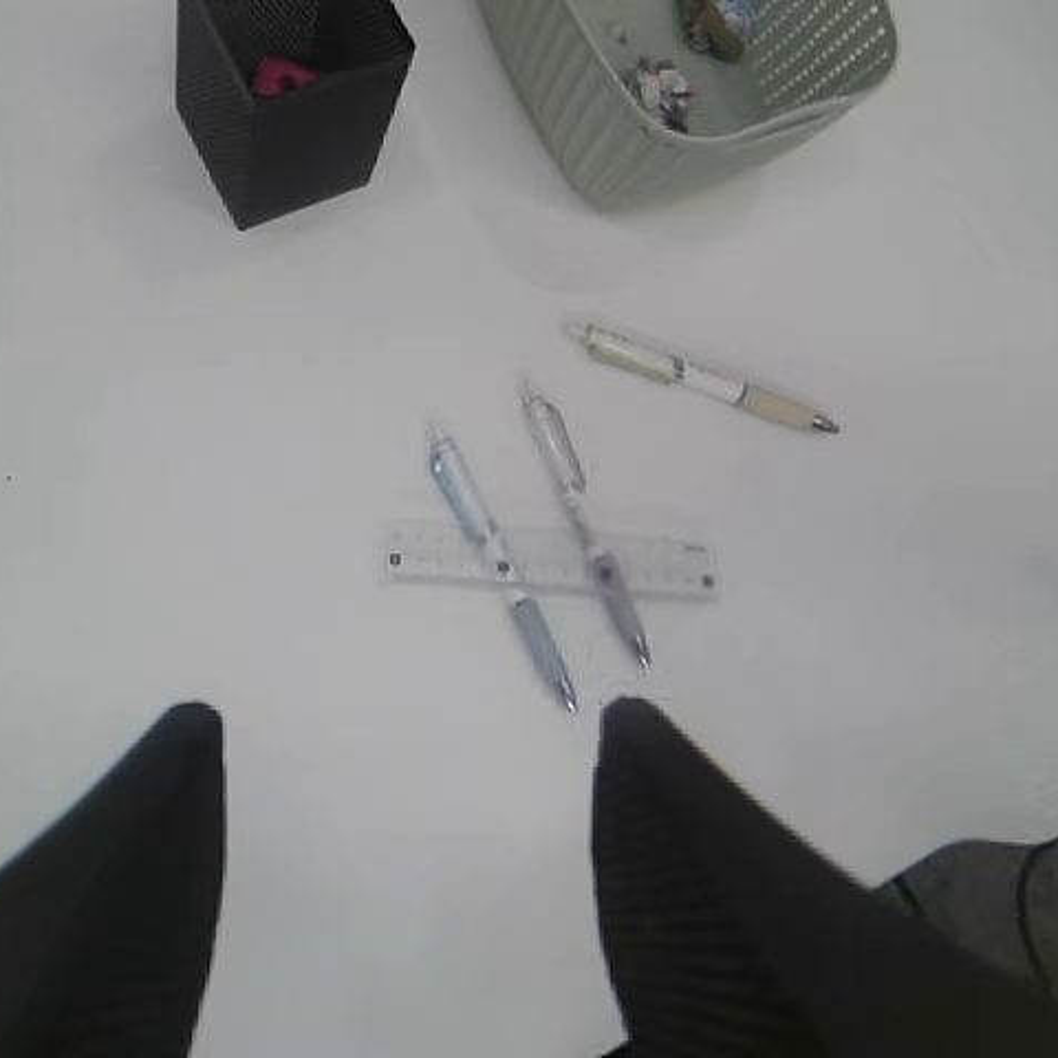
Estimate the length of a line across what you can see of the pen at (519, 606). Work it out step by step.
Actual span ≈ 14.2 cm
Edge pixels: (430, 432), (573, 711)
Apparent span = √((573 − 430)² + (711 − 432)²) = 314 px
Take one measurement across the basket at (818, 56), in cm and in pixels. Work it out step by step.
Actual span ≈ 15.0 cm
Edge pixels: (525, 104), (856, 104)
Apparent span = 856 − 525 = 331 px
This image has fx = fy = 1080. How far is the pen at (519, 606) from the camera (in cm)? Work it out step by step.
Distance from the camera = focal length × actual span / apparent span = 1080 × 14.2 / 314 = 48.8 cm
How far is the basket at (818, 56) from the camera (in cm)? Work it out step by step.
Distance from the camera = focal length × actual span / apparent span = 1080 × 15.0 / 331 = 48.9 cm
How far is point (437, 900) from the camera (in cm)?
45.8
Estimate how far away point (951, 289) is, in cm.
58.4
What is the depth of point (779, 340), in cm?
55.7
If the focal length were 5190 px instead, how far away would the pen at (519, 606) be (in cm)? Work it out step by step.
Distance from the camera = focal length × actual span / apparent span = 5190 × 14.2 / 314 = 234.7 cm
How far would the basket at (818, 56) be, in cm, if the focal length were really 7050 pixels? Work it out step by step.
Distance from the camera = focal length × actual span / apparent span = 7050 × 15.0 / 331 = 319.5 cm
